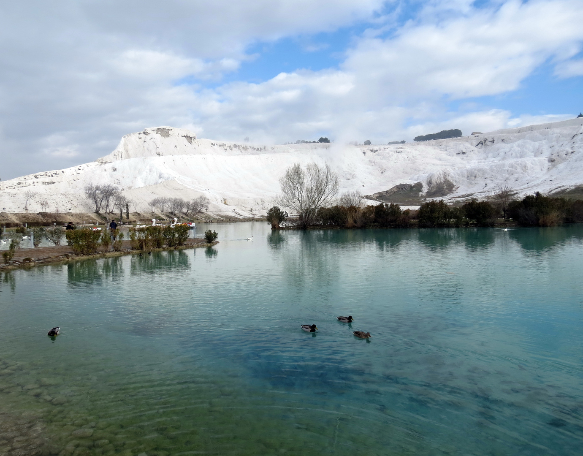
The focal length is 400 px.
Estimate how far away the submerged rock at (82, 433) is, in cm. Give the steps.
Opposite edges: (71, 432), (93, 432)
Actual span ≈ 27.0 cm
Apparent span = 93 - 71 = 22 px
Distance = focal length · actual span / apparent span = 400 · 27.0 / 22 = 490.9 cm
